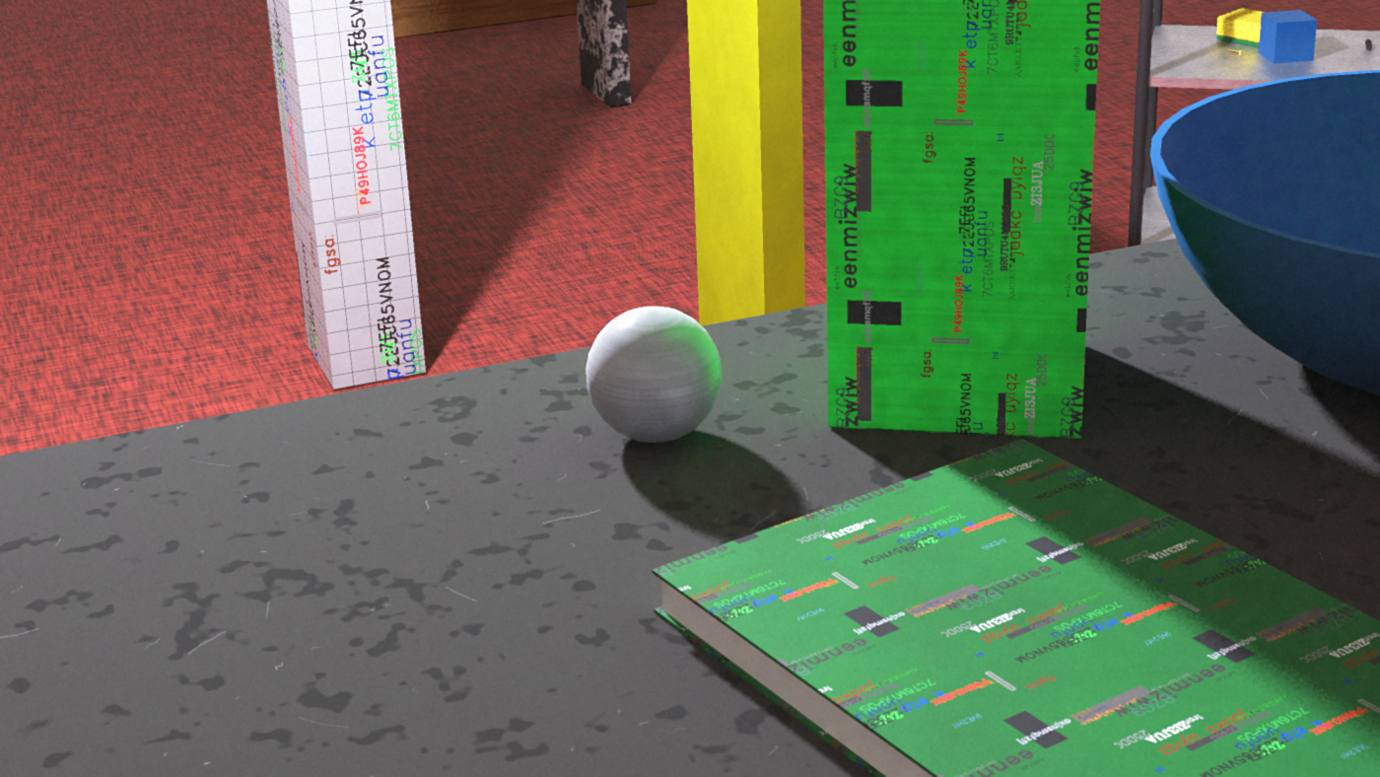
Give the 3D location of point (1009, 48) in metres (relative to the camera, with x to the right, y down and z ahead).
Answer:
(0.086, -0.092, 0.577)

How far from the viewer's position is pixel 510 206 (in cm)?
295.0

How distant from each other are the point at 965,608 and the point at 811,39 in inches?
127.63

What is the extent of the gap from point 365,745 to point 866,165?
0.22m

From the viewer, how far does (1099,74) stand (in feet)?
11.25

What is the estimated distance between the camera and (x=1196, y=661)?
48.7 cm

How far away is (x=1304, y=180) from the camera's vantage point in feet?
2.37

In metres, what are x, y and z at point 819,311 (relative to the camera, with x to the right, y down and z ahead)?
(0.044, -0.026, 0.718)

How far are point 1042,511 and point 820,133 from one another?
2.68m

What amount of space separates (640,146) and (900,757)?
275.0 cm

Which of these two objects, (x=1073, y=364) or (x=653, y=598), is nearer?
(x=653, y=598)

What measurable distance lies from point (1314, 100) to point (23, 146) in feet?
9.39

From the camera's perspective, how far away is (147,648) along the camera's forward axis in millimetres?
533

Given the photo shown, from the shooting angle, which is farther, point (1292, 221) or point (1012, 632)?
point (1292, 221)

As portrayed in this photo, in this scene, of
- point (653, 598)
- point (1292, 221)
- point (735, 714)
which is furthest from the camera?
point (1292, 221)

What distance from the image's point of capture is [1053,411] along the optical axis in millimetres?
619

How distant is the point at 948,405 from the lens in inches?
24.57

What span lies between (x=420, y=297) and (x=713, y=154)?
2.044 feet

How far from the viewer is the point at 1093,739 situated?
46.0 centimetres

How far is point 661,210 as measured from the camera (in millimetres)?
2912

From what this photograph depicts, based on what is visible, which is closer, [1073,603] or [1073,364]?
[1073,603]

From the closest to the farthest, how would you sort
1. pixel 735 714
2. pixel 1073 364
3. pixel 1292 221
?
pixel 735 714 → pixel 1073 364 → pixel 1292 221

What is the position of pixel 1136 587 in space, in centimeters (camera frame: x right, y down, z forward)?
(10.8, 4.8, 51.8)
